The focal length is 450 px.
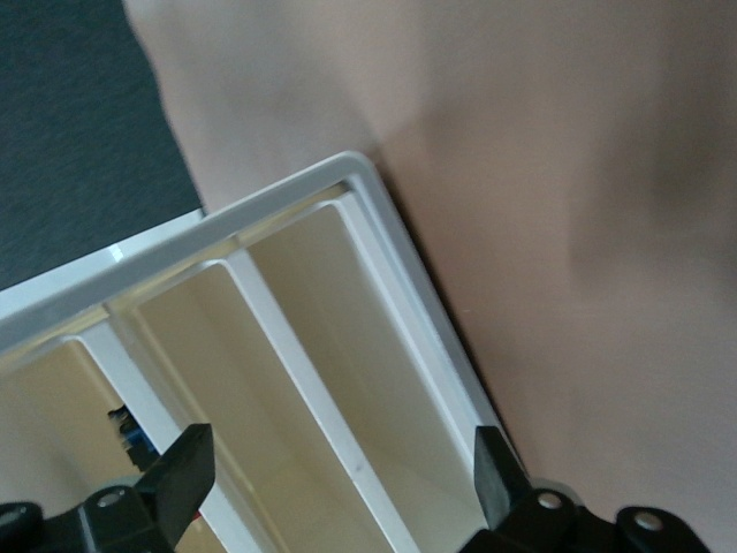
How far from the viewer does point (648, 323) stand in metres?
0.162

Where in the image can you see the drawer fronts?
(299,345)

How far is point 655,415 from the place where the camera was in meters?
0.179

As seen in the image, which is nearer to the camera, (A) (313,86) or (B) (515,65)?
(B) (515,65)

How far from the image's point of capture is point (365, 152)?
258 millimetres

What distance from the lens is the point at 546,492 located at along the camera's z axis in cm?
10.8

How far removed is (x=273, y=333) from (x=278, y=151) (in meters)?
0.189

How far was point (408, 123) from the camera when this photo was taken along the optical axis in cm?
21.7

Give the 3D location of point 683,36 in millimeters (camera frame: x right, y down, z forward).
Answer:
(81, -64, 115)

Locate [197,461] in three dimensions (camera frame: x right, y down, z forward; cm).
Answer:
(-5.4, 5.5, 13.7)

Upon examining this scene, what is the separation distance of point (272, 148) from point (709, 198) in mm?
304

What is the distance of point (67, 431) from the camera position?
25.9cm

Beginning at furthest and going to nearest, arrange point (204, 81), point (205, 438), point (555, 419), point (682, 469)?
point (204, 81)
point (555, 419)
point (682, 469)
point (205, 438)

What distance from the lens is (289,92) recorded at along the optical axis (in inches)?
11.63

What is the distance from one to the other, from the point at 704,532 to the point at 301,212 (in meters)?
0.233

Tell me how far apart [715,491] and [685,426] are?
2.9cm

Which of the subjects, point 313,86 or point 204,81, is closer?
point 313,86

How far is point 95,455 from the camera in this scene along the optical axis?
266 millimetres
